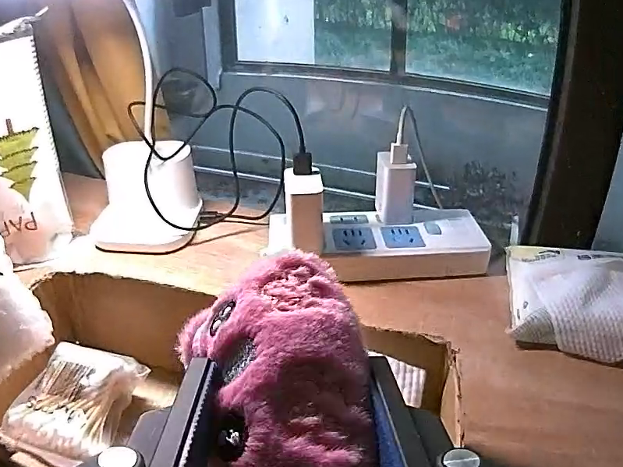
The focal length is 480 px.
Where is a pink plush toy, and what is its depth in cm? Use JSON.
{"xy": [295, 358], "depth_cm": 10.5}
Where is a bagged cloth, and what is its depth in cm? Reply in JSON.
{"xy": [599, 303], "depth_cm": 29.9}
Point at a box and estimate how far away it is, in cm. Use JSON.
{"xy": [419, 350], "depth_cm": 24.2}
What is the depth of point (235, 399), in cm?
10.4
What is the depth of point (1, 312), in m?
0.154
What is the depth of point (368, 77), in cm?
51.2
